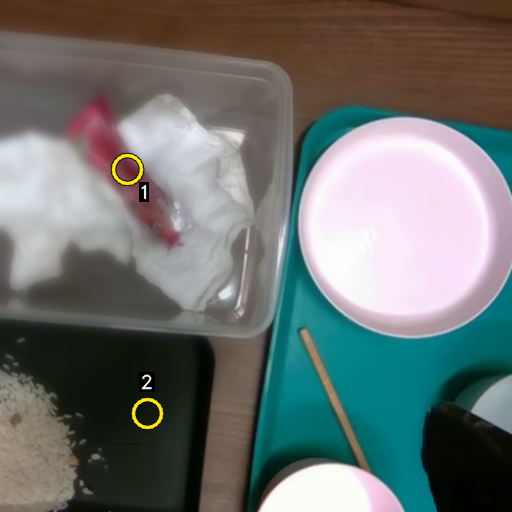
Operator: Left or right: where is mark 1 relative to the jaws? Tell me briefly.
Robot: Left, as far as I can tell.
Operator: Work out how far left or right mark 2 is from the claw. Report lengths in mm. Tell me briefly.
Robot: About 49 mm to the left, I think.
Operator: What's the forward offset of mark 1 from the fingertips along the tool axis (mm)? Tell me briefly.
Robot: About 286 mm along the axis.
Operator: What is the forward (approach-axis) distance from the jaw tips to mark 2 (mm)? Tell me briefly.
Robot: 221 mm more.
